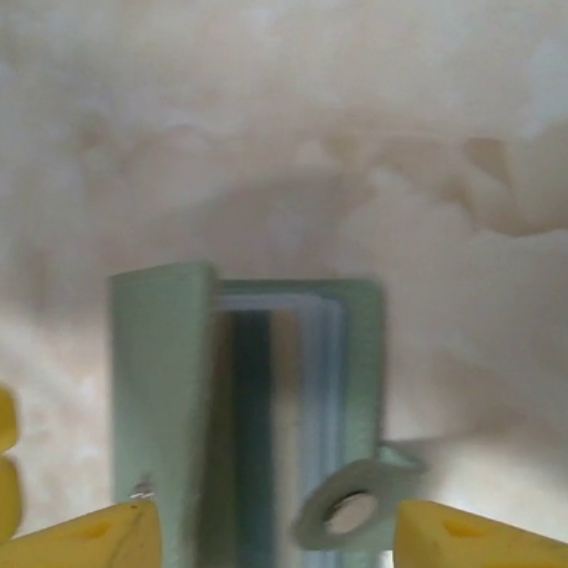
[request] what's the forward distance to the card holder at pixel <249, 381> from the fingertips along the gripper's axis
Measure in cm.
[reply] 6.6 cm.
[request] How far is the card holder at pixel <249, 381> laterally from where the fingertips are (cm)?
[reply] 0.7 cm to the left.
